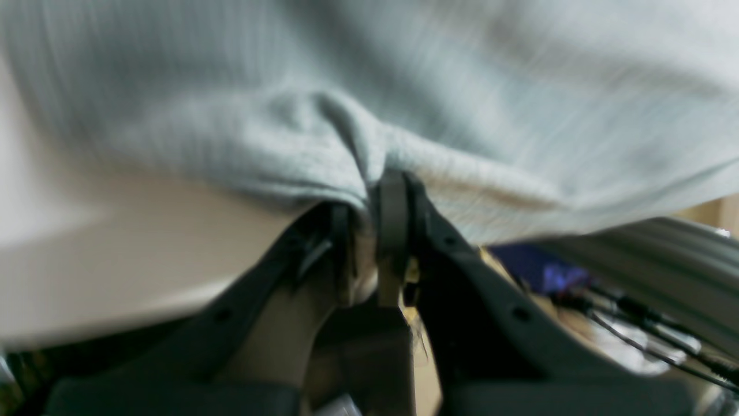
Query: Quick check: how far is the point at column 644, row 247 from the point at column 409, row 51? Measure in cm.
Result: 26.4
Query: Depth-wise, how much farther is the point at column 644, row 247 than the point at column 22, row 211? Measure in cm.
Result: 13.5
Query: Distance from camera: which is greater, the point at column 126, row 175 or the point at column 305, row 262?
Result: point at column 126, row 175
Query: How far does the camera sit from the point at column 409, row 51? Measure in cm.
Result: 12.1
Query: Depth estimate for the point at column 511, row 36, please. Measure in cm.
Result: 13.1
